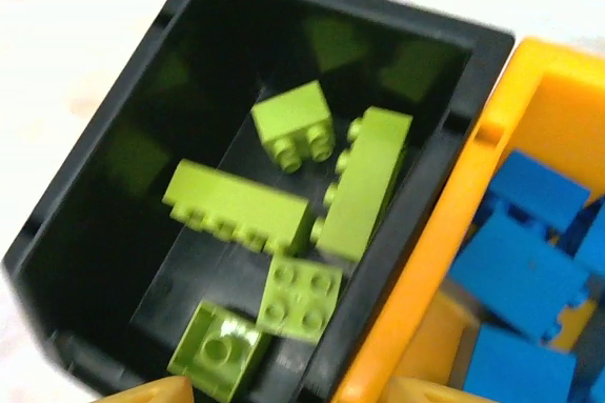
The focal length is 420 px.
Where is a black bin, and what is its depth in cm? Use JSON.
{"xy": [111, 276], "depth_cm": 18.4}
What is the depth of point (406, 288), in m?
0.112
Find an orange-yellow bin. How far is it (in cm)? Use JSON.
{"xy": [555, 107], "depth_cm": 12.8}
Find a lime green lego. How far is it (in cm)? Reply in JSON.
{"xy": [293, 121], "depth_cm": 18.2}
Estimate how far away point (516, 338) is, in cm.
14.3
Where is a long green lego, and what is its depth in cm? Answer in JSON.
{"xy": [367, 167], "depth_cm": 17.0}
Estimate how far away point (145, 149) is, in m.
0.168
